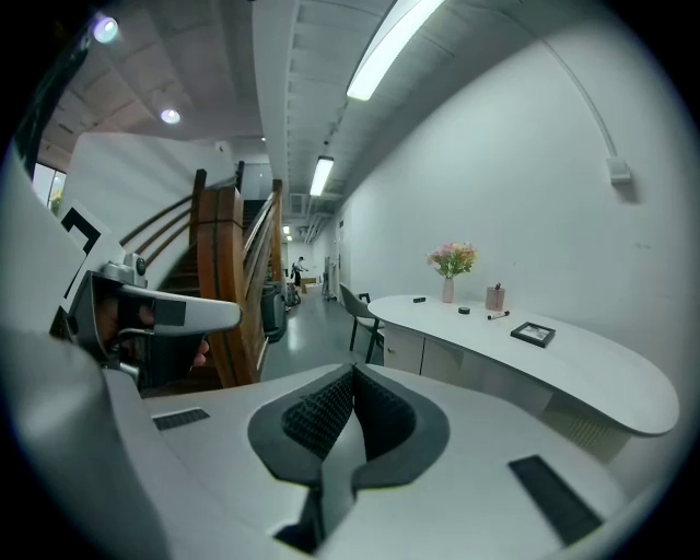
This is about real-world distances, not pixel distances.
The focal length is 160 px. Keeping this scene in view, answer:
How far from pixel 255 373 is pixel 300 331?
1.664 meters

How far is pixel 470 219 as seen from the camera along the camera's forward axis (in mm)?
855

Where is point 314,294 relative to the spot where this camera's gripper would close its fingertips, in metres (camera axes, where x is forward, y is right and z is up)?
(4.602, -1.112, -0.371)

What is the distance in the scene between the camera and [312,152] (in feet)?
7.134

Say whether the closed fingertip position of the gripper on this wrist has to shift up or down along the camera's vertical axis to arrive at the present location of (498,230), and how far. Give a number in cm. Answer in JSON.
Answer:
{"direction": "up", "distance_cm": 31.7}

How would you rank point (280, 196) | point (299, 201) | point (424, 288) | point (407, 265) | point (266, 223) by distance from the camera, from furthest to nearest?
point (299, 201)
point (280, 196)
point (266, 223)
point (407, 265)
point (424, 288)

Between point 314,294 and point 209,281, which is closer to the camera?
point 209,281

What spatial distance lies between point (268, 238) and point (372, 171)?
1663 mm

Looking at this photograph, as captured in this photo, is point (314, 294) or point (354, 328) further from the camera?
point (314, 294)

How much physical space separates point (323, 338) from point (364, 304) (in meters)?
1.147

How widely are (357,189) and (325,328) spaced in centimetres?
235.2

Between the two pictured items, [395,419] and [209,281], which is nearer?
[395,419]

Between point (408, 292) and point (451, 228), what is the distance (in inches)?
27.36

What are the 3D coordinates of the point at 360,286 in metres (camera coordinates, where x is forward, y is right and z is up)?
(2.704, 0.114, -0.098)

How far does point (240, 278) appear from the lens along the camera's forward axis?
0.694 metres

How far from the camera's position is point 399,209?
156.3 centimetres

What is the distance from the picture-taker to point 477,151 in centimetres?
71.3

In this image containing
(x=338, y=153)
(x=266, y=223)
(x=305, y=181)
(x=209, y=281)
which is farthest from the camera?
(x=305, y=181)

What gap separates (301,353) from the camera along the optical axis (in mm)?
1761

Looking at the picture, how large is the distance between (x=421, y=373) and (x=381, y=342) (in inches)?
56.18

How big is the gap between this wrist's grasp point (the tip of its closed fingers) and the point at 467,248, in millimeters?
870

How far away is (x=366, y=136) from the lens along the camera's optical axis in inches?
72.93

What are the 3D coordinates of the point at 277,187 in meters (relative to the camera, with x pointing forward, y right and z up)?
(2.505, -1.306, 1.590)

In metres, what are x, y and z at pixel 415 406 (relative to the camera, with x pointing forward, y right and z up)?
(0.053, 0.024, -0.049)

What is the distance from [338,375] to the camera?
9.3 cm

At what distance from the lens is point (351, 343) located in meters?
1.858

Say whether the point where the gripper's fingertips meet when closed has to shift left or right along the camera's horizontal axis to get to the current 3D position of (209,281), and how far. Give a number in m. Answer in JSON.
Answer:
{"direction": "left", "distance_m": 0.599}
